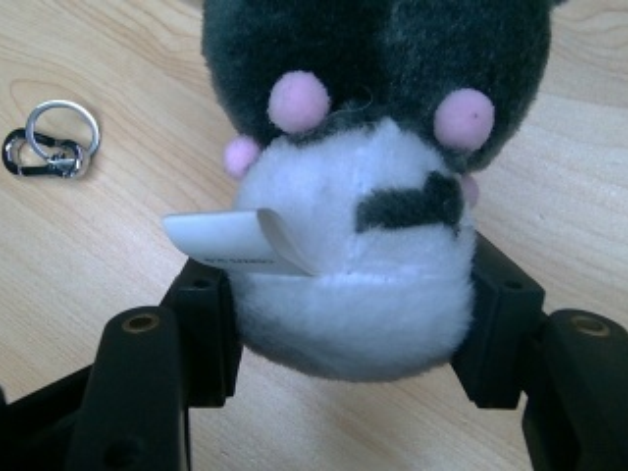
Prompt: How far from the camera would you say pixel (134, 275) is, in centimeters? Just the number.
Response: 19.2

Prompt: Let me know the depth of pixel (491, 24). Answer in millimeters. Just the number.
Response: 61

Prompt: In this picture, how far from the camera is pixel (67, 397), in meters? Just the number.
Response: 0.063

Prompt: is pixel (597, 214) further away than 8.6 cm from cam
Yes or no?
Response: Yes

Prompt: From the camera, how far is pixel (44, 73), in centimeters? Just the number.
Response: 20.7

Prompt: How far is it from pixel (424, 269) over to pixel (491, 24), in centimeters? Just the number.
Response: 3.7

